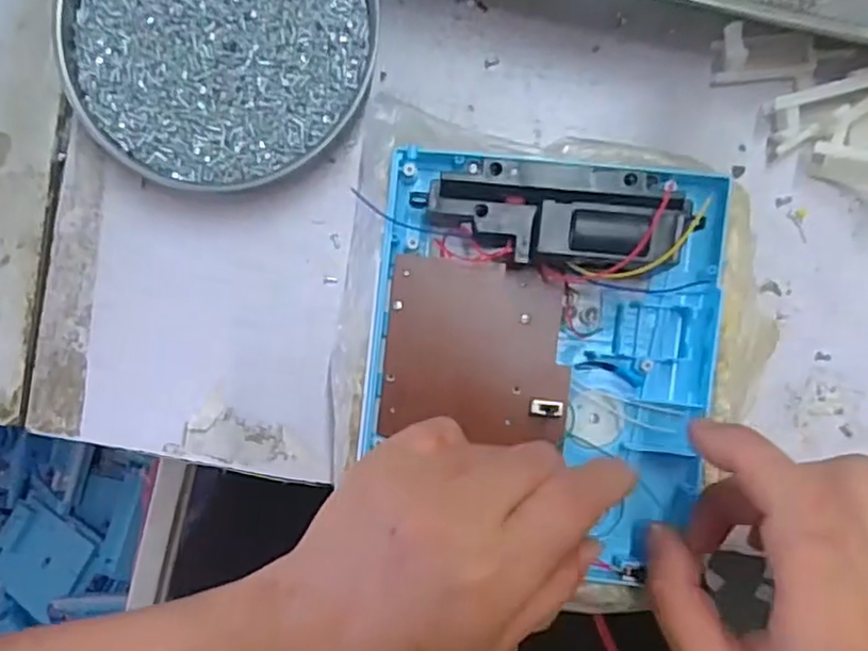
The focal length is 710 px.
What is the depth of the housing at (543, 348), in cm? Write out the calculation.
Edge pixels: (658, 169), (611, 604)
True size ≈ 16.9 cm
Size in the image = sqrt((658 - 611)^2 + (604 - 169)^2) = 438 px
Distance = focal length * true size / size in the image = 710 * 16.9 / 438 = 27.4 cm
